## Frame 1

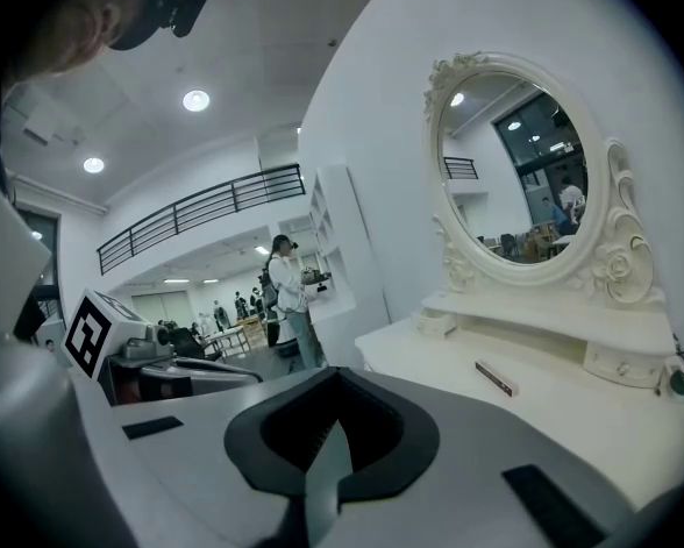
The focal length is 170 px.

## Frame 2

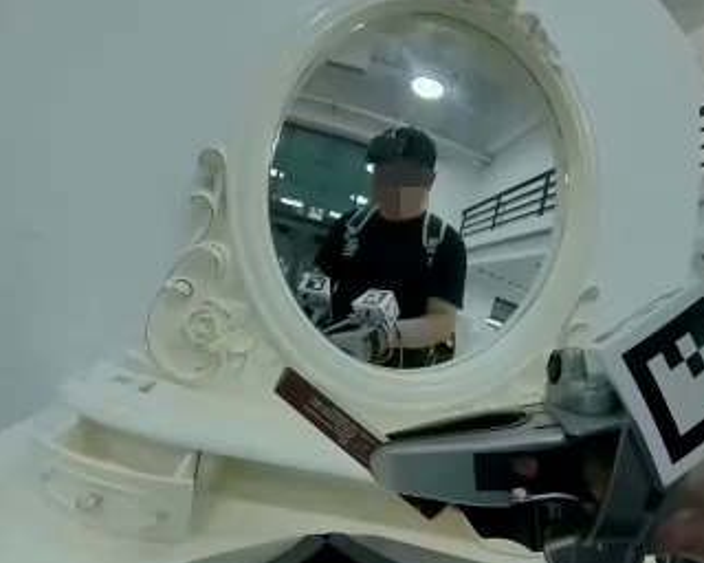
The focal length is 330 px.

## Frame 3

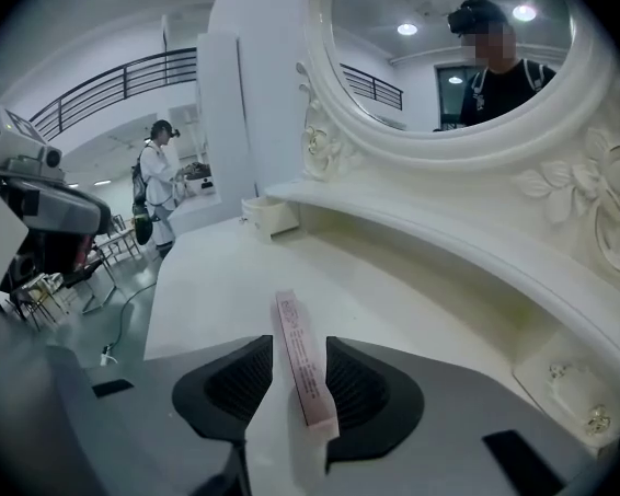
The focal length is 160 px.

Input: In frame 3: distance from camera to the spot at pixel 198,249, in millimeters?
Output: Roughly 348 mm from the viewpoint.
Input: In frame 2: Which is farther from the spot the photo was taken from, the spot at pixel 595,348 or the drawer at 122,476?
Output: The drawer at 122,476 is the farther one.
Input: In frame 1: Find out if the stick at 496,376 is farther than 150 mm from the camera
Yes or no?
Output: yes
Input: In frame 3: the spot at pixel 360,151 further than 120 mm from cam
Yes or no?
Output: yes
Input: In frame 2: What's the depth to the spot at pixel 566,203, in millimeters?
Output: I'd say 526 mm.
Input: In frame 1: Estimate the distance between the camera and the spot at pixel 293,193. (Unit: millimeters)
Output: 3626 mm from the camera.
